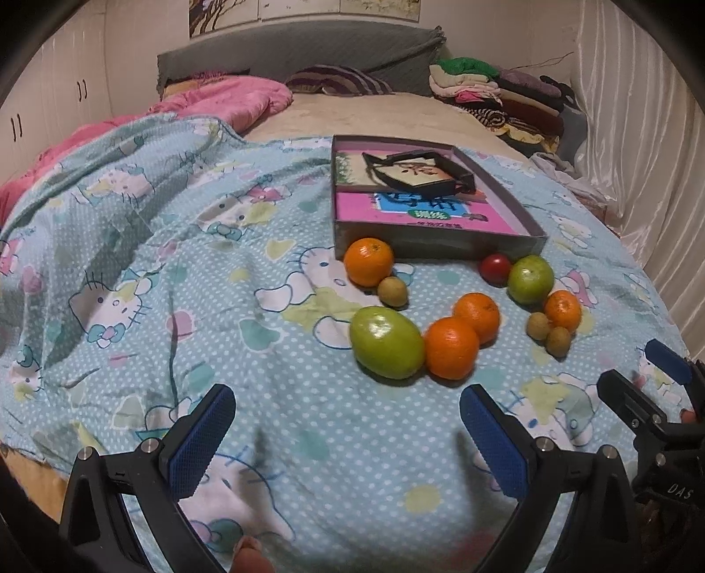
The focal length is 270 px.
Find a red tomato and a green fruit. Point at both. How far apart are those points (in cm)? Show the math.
Red tomato: at (495, 267), depth ~ 22.4 cm
Green fruit: at (387, 343), depth ~ 15.2 cm
Offset across the image ~ 12.8 cm
Depth offset = 22.4 - 15.2 = 7.2 cm
Total distance = sqrt(offset across the image**2 + depth offset**2) = sqrt(12.8**2 + 7.2**2) = 14.7 cm
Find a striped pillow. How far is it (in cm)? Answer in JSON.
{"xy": [334, 80], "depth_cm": 108.2}
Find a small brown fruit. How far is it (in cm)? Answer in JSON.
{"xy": [537, 325], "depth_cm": 18.0}
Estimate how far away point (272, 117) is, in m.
0.709
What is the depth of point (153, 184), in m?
0.254
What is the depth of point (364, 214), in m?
0.278
